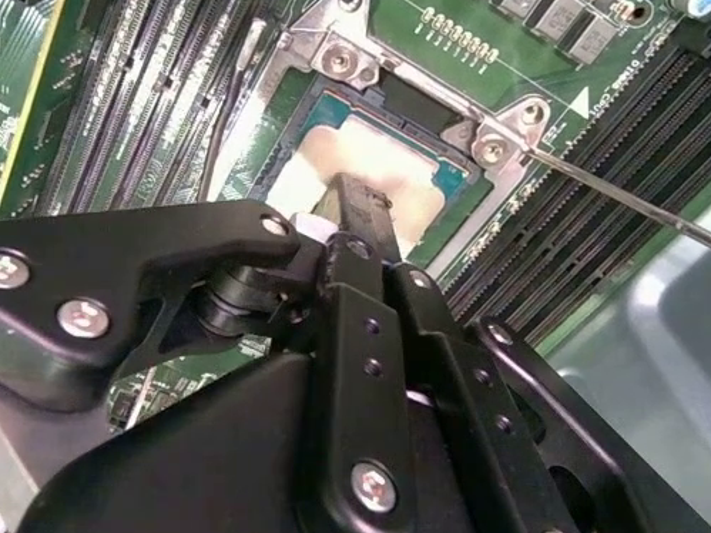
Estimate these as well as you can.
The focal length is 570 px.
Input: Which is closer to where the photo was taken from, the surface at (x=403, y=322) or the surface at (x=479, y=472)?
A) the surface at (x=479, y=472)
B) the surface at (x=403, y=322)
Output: A
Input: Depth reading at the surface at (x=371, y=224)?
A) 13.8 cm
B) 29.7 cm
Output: A
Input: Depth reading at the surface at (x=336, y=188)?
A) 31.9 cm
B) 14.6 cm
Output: B
